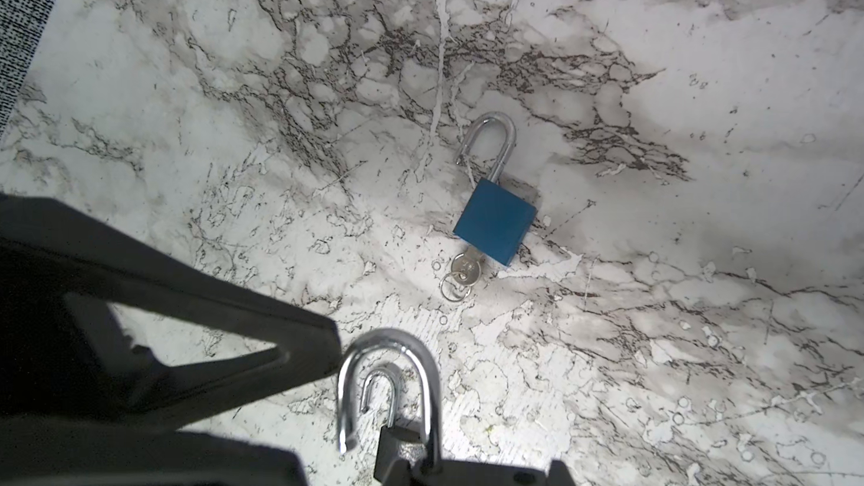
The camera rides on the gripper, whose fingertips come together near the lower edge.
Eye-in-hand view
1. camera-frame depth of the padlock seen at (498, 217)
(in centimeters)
approx. 21.9cm
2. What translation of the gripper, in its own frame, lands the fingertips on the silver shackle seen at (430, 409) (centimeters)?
1.4cm to the left, then 0.6cm up, then 1.6cm forward
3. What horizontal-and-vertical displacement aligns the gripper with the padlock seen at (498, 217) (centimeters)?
0.8cm to the right, then 0.8cm up
